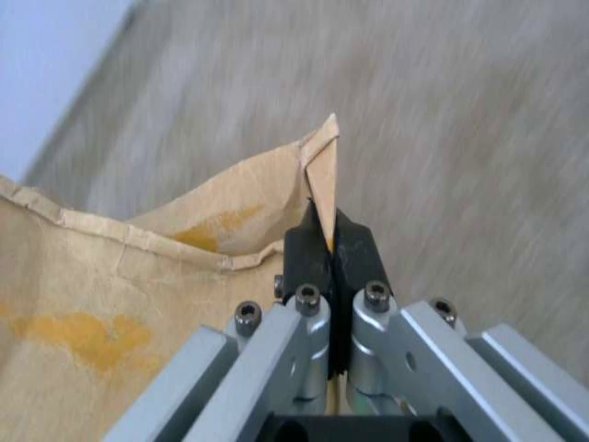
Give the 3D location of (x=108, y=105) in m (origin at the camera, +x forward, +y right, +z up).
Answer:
(0.589, -0.370, 0.166)

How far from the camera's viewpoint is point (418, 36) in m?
0.462

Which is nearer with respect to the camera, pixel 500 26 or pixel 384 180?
pixel 384 180

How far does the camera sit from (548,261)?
0.281 m

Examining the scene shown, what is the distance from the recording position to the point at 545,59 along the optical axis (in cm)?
38.5

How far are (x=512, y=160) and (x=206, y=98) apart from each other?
17.89 inches

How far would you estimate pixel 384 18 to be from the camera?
1.646 feet

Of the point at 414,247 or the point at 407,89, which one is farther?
the point at 407,89

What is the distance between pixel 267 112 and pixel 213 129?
0.092 metres

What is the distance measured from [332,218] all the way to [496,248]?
0.836ft

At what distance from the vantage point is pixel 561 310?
0.261m

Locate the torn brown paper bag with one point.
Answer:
[122, 271]

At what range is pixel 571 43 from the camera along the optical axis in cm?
38.7

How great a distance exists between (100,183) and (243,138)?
9.85 inches

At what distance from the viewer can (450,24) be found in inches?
18.00

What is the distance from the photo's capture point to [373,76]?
447mm

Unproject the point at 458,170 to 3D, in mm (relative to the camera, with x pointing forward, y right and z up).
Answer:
(345, 188, 41)

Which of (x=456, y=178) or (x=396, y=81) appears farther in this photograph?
(x=396, y=81)
